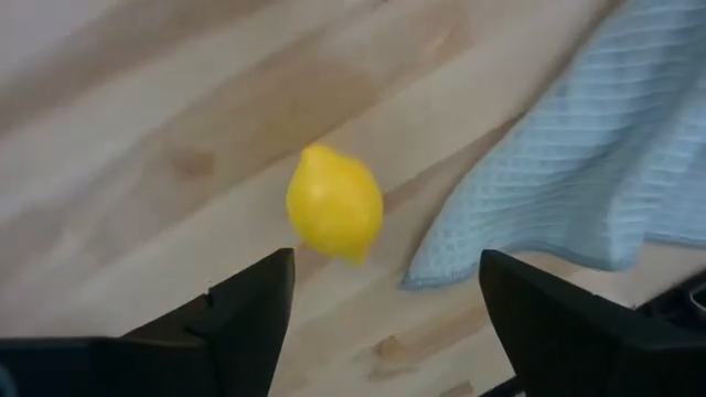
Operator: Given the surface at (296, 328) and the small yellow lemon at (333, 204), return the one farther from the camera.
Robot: surface at (296, 328)
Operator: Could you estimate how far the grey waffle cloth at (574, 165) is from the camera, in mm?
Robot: 195
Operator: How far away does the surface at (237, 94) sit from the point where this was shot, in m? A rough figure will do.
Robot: 0.16
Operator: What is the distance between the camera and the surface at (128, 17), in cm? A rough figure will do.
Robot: 14
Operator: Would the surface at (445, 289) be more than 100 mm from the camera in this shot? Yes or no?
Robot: yes
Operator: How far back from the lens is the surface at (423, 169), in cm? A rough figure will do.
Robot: 20
